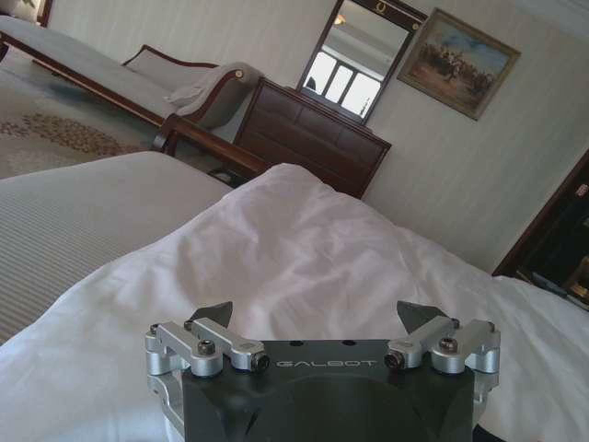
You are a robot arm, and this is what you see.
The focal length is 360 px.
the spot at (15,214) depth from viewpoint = 0.7 metres
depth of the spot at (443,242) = 3.5 metres
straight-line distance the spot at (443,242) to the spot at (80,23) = 4.0 metres
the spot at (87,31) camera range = 3.3 metres
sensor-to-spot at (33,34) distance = 2.7 metres
